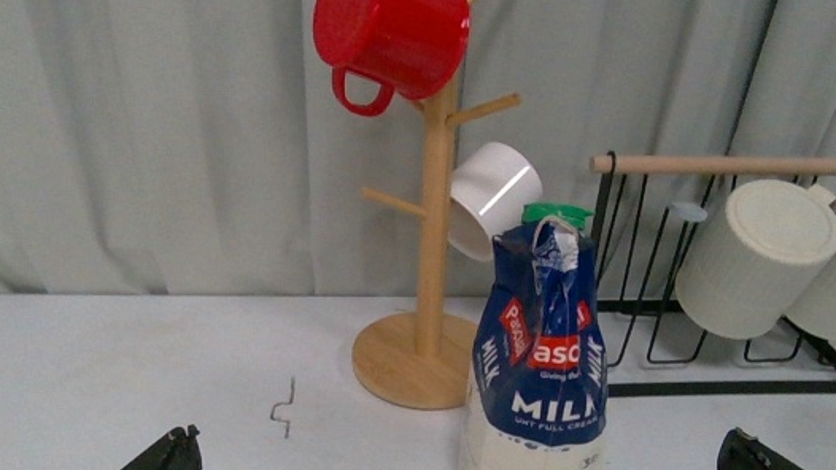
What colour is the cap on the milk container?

Green

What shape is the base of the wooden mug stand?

Round, like a flat disc

How far does the hand need to go straight ahead to be even with the milk @ x=536, y=418 in meters? Leave out the unit.

0.151

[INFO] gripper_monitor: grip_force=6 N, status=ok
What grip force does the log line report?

6 N

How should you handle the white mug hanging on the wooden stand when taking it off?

Grip it gently and ease it off its peg without tipping the stand.

lateral offset of the milk @ x=536, y=418 from the gripper fingers in meters?

0.060 right

